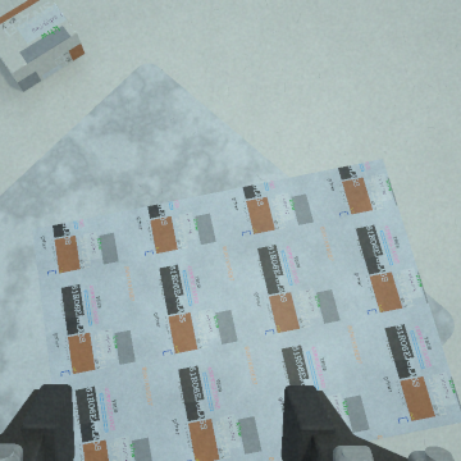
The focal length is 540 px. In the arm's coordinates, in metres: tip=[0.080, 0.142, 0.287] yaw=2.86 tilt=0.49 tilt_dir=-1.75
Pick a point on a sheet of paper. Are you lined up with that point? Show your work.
Sheet of paper: at (241, 319)
Going straight down, the gripper lands at: (199, 389)
Offset right in the picture ~ 0.033 m
Offset up in the picture ~ 0.053 m
Picture right, in the arm's axes = (cos(yaw), sin(yaw)) = (cos(2.86), sin(2.86)) = (-0.961, 0.278)
Picture up, in the arm's axes = (-sin(yaw), cos(yaw)) = (-0.278, -0.961)
Move = offset right * picture right + offset up * picture up = 0.033 * (-0.961, 0.278) + 0.053 * (-0.278, -0.961) = (-0.046, -0.042) m
Goal = tip + move = (0.080, 0.142) + (-0.046, -0.042) = (0.034, 0.100) m
Length of the move = sqrt((-0.046)**2 + (-0.042)**2) = 0.062 m
Lined up (within 0.02 m)? 0.062 >= 0.02, so no
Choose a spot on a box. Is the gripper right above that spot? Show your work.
Box: at (33, 41)
Going straight down, the gripper lands at: (199, 389)
Offset right in the picture ~ -0.138 m
Offset up in the picture ~ 0.284 m
Picture right, in the arm's axes = (cos(yaw), sin(yaw)) = (cos(2.86), sin(2.86)) = (-0.961, 0.278)
Picture up, in the arm's axes = (-sin(yaw), cos(yaw)) = (-0.278, -0.961)
Move = offset right * picture right + offset up * picture up = -0.138 * (-0.961, 0.278) + 0.284 * (-0.278, -0.961) = (0.054, -0.311) m
Goal = tip + move = (0.080, 0.142) + (0.054, -0.311) = (0.134, -0.169) m
Length of the move = sqrt(0.054**2 + (-0.311)**2) = 0.316 m
Lined up (within 0.02 m)? 0.316 >= 0.02, so no
